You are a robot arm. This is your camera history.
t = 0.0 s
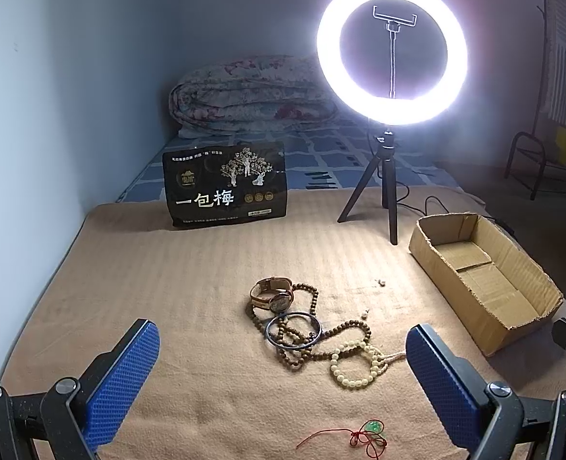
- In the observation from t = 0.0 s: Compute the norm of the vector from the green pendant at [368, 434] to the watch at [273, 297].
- 215 millimetres
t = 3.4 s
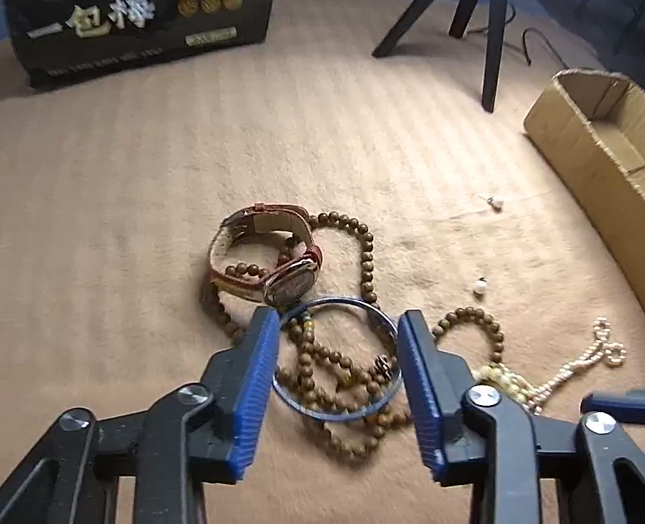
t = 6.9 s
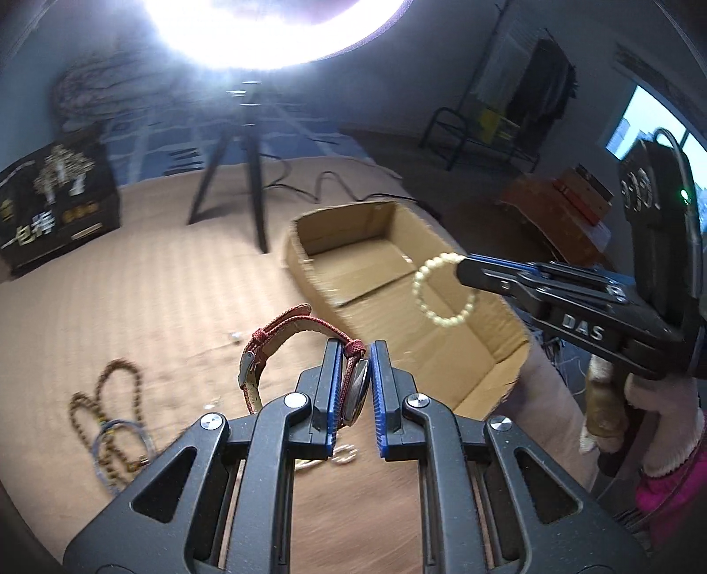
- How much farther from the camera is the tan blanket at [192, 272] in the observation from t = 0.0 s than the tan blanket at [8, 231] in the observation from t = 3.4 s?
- 256 millimetres
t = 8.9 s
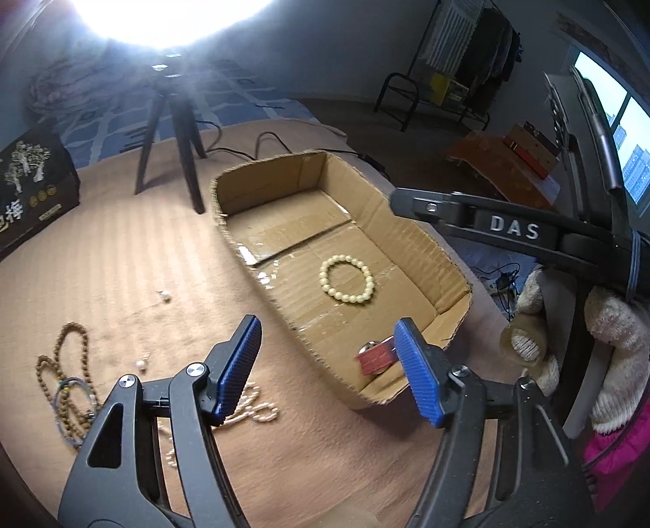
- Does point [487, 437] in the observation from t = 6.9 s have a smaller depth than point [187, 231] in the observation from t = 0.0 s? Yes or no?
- yes
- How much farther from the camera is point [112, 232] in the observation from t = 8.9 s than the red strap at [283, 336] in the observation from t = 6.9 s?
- 110 millimetres
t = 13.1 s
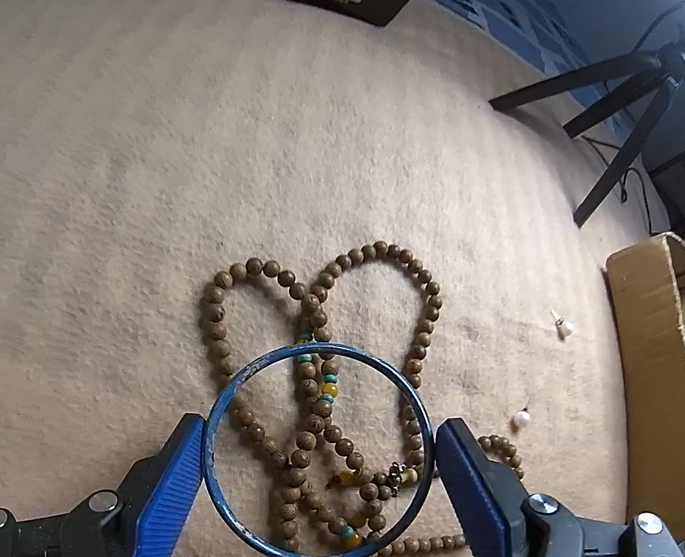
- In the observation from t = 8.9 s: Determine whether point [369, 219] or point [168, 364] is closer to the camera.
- point [168, 364]
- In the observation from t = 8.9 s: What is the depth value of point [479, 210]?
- 90 millimetres
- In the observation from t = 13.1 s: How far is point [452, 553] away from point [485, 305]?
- 122 millimetres
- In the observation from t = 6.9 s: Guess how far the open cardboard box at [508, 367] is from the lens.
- 251 millimetres
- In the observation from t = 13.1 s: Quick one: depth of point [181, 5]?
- 192 millimetres
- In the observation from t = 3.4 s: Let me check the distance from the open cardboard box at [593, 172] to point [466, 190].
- 107 millimetres
